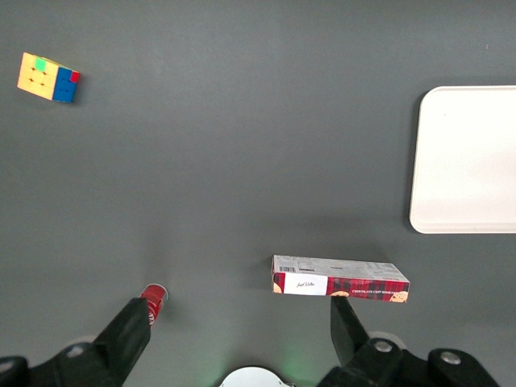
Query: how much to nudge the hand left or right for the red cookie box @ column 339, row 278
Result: 15.1 cm to the right.
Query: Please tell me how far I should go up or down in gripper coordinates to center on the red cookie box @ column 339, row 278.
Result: 14.7 cm down.
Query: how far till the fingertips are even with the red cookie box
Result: 35.4 cm.
